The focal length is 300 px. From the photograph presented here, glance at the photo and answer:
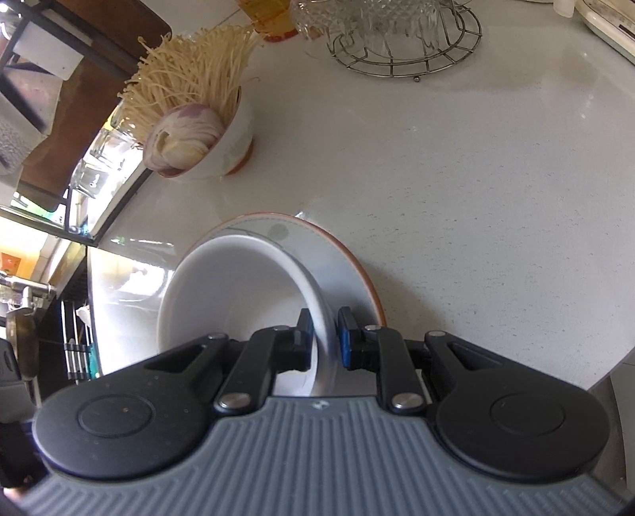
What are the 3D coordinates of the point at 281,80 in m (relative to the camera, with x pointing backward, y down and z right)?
(-0.304, -0.193, -0.048)

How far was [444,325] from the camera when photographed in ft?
0.58

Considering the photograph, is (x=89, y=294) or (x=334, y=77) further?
(x=89, y=294)

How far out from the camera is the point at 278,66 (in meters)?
0.32

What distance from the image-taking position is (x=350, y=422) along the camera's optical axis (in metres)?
0.05

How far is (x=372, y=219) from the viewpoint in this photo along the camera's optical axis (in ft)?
0.71

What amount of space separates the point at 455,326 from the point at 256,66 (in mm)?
378

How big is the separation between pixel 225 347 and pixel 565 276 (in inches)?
8.12

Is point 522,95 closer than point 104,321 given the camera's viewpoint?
Yes

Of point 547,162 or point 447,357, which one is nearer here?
point 447,357

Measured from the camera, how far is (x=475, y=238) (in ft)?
0.60

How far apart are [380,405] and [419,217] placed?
0.550 feet

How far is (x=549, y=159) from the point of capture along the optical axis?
0.552 ft

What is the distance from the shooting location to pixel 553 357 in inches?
5.47

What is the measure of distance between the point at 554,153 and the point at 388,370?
0.22m

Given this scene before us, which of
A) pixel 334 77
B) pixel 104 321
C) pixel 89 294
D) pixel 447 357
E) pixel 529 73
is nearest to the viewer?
pixel 447 357

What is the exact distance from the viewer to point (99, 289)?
0.38 metres

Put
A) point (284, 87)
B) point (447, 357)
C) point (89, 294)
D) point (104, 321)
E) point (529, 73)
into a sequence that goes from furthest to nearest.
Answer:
point (89, 294)
point (104, 321)
point (284, 87)
point (529, 73)
point (447, 357)

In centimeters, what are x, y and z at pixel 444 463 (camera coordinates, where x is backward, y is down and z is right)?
(-3.7, 3.8, 2.1)

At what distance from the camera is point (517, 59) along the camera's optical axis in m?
0.19

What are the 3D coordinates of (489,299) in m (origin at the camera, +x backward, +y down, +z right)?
(-0.169, 0.036, 0.111)

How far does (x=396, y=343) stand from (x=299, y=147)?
0.726ft

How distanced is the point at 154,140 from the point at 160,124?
0.048 ft
